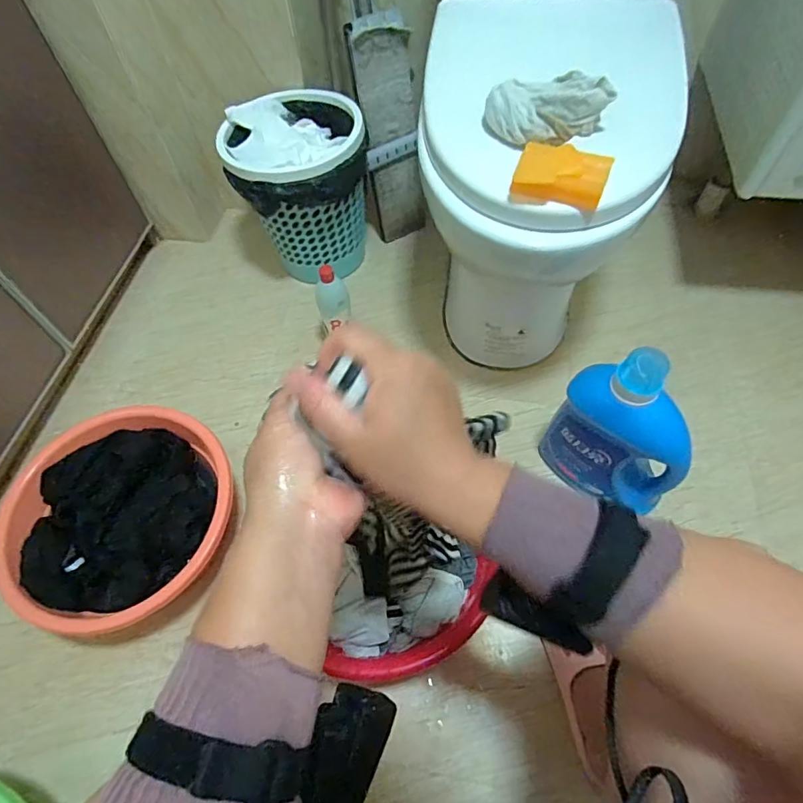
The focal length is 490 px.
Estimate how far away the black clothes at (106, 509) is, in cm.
76.9
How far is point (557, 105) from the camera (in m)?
0.570
